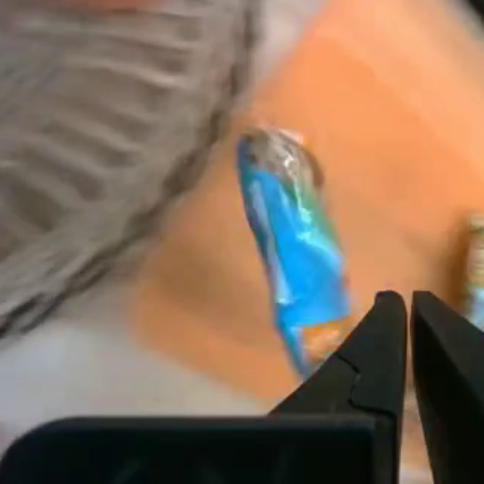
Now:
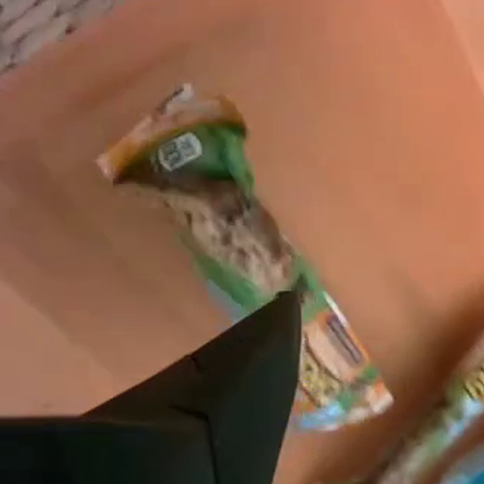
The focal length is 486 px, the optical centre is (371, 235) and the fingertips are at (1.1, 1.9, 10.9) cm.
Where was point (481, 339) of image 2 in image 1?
[471, 248]
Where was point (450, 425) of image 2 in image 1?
[477, 308]
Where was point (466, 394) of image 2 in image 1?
[477, 286]
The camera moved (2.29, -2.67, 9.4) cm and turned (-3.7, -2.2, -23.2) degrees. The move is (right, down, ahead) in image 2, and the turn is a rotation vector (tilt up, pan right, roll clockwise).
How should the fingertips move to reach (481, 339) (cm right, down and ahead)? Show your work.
Match in image 1: (471, 248)
Lens distortion: small
Corrected for the turn = (471, 248) rotated by (3.7, 2.2, 23.2) degrees = (483, 260)
Shift in y = 260 − 339 = -79 px
Pixels from centre = 260 − 235 = 25 px
Depth = (focal length × move down − pixels from centre × move ahead) ÷ shift = (486 × (-2.67) − 25 × 9.4) ÷ (-79) = (-1297.62 − 235) ÷ (-79) = -1532.62 ÷ (-79) = 19.4 cm
Right of the camera = (x − centre x) × depth ÷ focal length = (481 − 371) × 19.4 ÷ 486 = 4.4 cm
Down from the camera = (y − centre y) × depth ÷ focal length = (339 − 235) × 19.4 ÷ 486 = 4.2 cm
From the fingertips = (right, down, depth) − fingertips = (4.4, 4.2, 19.4) − (1.1, 1.9, 10.9) = (3.3, 2.3, 8.5) cm
Between the fingers? no
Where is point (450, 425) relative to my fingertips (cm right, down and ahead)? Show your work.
Match in image 1: (477, 308)
Lens distortion: small
Corrected for the turn = (477, 308) rotated by (3.7, 2.2, 23.2) degrees = (464, 317)
Shift in y = 317 − 425 = -108 px
Pixels from centre = 317 − 235 = 82 px
Depth = (focal length × move down − pixels from centre × move ahead) ÷ shift = (486 × (-2.67) − 82 × 9.4) ÷ (-108) = (-1297.62 − 770.8) ÷ (-108) = -2068.42 ÷ (-108) = 19.2 cm
Right of the camera = (x − centre x) × depth ÷ focal length = (450 − 371) × 19.2 ÷ 486 = 3.1 cm
Down from the camera = (y − centre y) × depth ÷ focal length = (425 − 235) × 19.2 ÷ 486 = 7.5 cm
From the fingertips = (right, down, depth) − fingertips = (3.1, 7.5, 19.2) − (1.1, 1.9, 10.9) = (2.0, 5.6, 8.3) cm
Between the fingers? no
